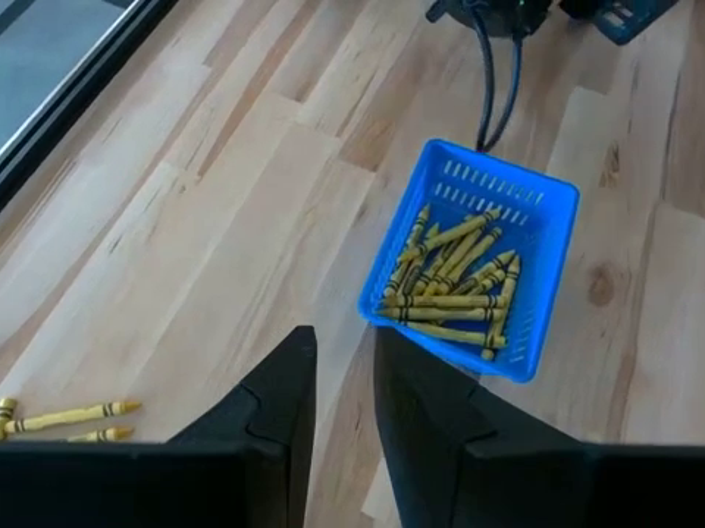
- Is the gripper's right side, from the camera's view, the side facing the yellow crayon near [116, 408]? Format: JSON
- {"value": "no"}
- To move the yellow crayon near [116, 408] toward the frame edge it is already nearest, should the wrist yaw left or right? Format: JSON
- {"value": "right"}
